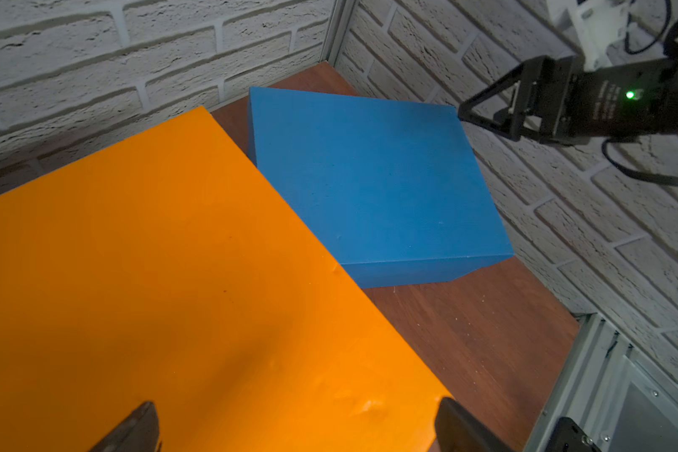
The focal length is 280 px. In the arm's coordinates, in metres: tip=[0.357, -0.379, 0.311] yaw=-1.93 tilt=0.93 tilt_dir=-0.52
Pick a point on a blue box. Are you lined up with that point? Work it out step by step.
Blue box: at (374, 185)
Where the gripper would land, going straight down: (278, 400)
Gap right in the image ≈ 0.132 m
Gap up in the image ≈ 0.226 m
Image right, in the arm's axes = (cos(yaw), sin(yaw)) = (cos(-1.93), sin(-1.93)) = (-0.352, -0.936)
Image up, in the arm's axes = (-sin(yaw), cos(yaw)) = (0.936, -0.352)
Move = gap right × image right + gap up × image up = 0.132 × (-0.352, -0.936) + 0.226 × (0.936, -0.352) = (0.165, -0.203) m
New position = tip + move = (0.357, -0.379) + (0.165, -0.203) = (0.522, -0.582) m
Length of the move = √(0.165² + (-0.203)²) = 0.262 m
Lined up (within 0.02 m)? 0.262 ≥ 0.02, so no
